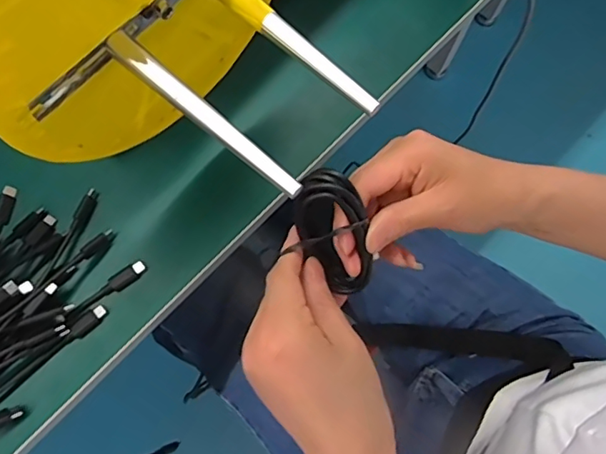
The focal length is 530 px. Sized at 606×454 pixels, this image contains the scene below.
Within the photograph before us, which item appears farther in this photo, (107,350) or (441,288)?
(441,288)

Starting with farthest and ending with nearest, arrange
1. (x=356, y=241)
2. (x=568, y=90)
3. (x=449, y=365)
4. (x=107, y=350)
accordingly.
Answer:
(x=568, y=90), (x=449, y=365), (x=107, y=350), (x=356, y=241)

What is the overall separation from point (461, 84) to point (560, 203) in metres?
0.998

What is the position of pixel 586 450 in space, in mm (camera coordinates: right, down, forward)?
(159, 126, 298)

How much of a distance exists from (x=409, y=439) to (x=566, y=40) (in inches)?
46.12

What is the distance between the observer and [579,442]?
0.306 m

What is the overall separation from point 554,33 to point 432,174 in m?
1.220

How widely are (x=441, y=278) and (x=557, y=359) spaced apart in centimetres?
15.6

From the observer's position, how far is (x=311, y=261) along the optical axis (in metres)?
0.305

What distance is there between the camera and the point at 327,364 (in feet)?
0.858

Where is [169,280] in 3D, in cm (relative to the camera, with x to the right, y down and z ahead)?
(-10.1, 4.1, 40.3)

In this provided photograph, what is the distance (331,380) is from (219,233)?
18.4 cm

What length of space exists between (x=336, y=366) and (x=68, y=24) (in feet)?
0.662

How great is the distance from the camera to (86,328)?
0.384m

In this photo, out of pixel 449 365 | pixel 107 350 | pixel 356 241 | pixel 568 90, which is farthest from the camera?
pixel 568 90

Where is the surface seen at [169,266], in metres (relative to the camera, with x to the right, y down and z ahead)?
(-0.101, 0.030, 0.404)

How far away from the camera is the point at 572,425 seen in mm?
342

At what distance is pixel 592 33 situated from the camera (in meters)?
1.295

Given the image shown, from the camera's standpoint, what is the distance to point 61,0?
0.737 ft

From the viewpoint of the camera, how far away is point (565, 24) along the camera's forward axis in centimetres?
129.2

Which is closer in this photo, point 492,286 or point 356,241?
point 356,241

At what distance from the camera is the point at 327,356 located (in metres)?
0.263

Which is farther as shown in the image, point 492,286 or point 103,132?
point 492,286
